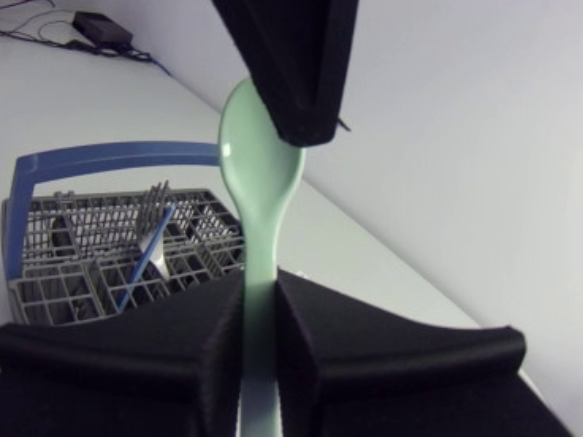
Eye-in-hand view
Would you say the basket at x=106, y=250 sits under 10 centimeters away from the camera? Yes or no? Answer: No.
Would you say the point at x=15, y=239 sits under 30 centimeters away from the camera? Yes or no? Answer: Yes.
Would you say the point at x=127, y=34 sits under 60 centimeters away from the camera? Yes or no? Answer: No.
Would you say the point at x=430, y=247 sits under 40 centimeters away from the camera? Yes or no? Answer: No.
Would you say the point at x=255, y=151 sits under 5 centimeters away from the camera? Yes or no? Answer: No.
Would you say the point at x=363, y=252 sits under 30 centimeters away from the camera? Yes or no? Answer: No.
